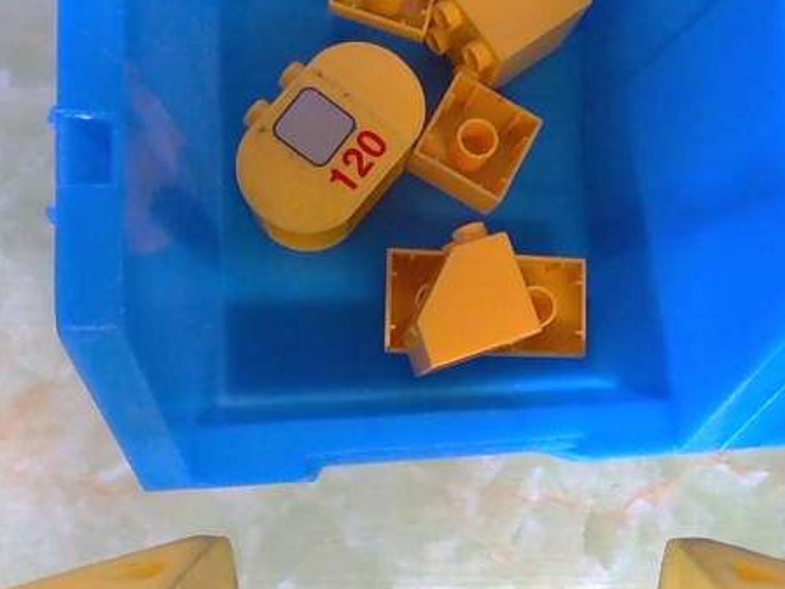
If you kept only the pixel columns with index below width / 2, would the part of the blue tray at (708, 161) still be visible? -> No.
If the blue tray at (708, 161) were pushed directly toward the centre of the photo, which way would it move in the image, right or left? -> Left.
